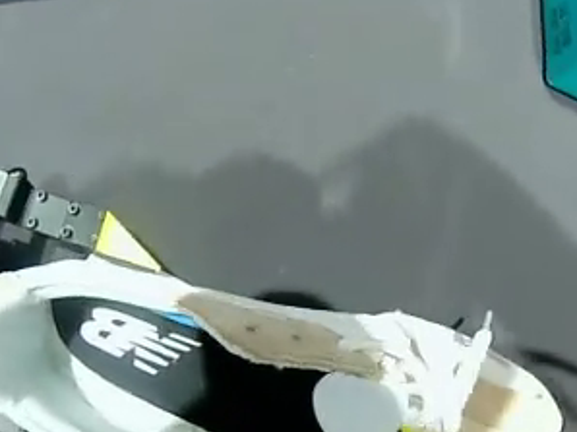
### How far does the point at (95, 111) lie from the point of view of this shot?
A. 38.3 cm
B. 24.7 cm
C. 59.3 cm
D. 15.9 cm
B

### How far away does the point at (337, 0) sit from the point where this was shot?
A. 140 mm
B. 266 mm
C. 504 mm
B

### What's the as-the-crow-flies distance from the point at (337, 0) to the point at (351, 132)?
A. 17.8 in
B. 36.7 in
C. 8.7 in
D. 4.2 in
D

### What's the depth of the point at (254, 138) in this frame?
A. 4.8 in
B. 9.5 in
B

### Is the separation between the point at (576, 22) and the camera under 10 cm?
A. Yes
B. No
B

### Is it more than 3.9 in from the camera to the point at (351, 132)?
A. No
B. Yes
B

